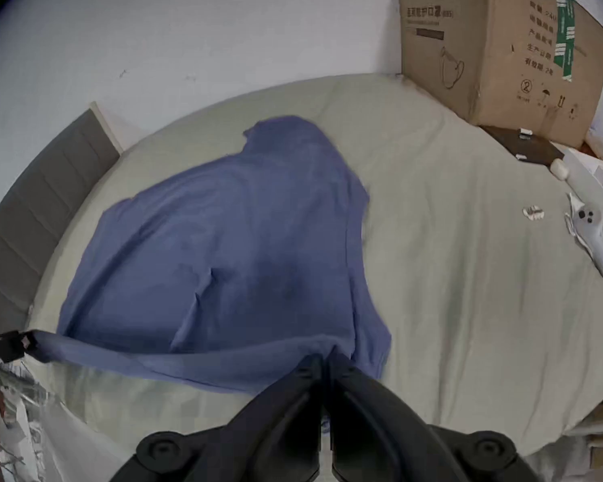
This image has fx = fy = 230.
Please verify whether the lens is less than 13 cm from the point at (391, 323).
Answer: no
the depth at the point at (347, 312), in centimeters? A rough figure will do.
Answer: around 20 cm
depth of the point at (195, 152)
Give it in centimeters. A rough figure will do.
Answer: around 55 cm
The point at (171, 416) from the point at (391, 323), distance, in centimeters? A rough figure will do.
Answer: around 26 cm
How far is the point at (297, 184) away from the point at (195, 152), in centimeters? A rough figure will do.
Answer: around 38 cm
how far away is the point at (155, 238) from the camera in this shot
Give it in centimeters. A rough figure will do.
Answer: around 35 cm
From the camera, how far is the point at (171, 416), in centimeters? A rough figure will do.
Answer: around 17 cm
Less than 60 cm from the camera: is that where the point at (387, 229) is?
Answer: yes
